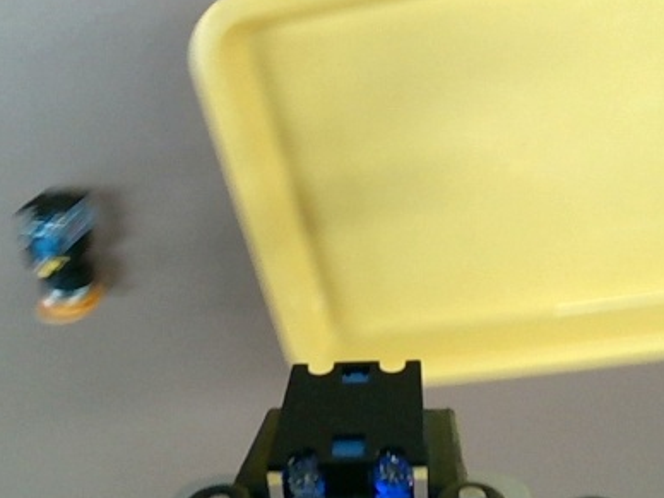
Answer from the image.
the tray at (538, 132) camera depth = 375 millimetres
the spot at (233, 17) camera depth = 350 millimetres
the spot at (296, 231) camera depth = 429 millimetres
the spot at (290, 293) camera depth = 431 millimetres
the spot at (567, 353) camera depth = 414 millimetres
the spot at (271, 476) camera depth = 128 millimetres
